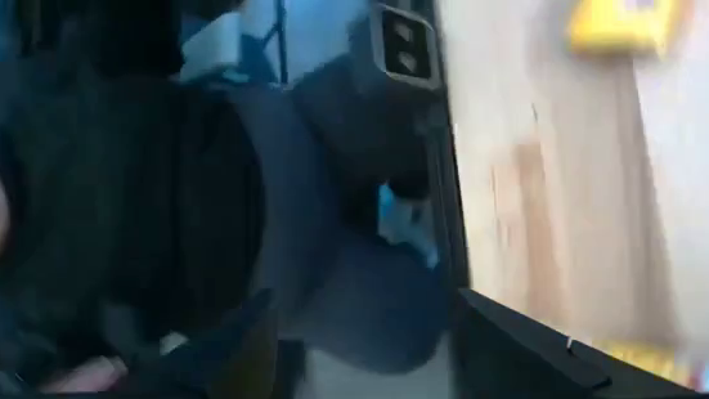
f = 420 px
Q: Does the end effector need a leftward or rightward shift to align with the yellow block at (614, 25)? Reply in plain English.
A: The answer is right.
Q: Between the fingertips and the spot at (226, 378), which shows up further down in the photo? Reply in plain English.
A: The spot at (226, 378) is further down in the photo.
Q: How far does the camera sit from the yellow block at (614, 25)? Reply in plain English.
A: Looks like 0.166 m.
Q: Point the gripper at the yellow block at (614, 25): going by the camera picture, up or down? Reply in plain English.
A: Shift up.
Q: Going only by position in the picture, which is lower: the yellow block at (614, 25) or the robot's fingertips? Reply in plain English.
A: In the picture, the robot's fingertips appear lower than the yellow block at (614, 25).
